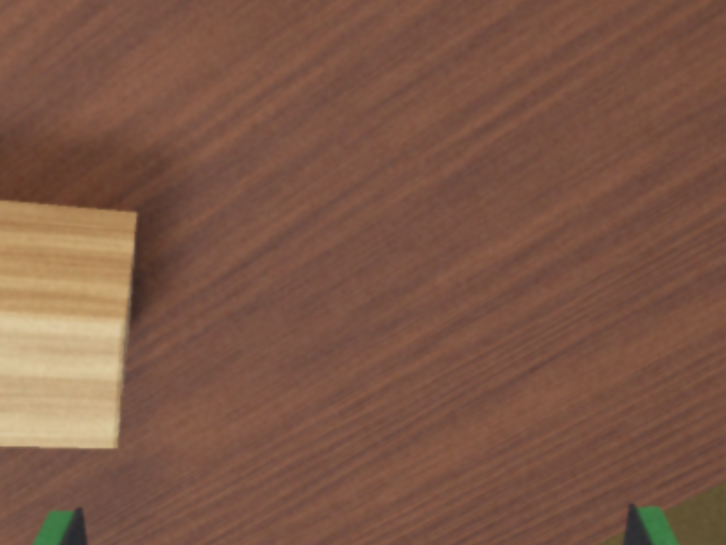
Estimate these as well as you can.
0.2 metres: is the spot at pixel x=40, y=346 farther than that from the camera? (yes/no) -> No.
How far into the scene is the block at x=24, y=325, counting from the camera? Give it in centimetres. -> 15.5 centimetres.
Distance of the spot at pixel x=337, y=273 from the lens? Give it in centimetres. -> 20.2 centimetres.
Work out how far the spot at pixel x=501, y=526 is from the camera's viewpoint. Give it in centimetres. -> 27.4 centimetres.
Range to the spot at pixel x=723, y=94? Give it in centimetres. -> 18.6 centimetres.
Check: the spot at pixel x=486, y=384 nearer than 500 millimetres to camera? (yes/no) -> Yes.
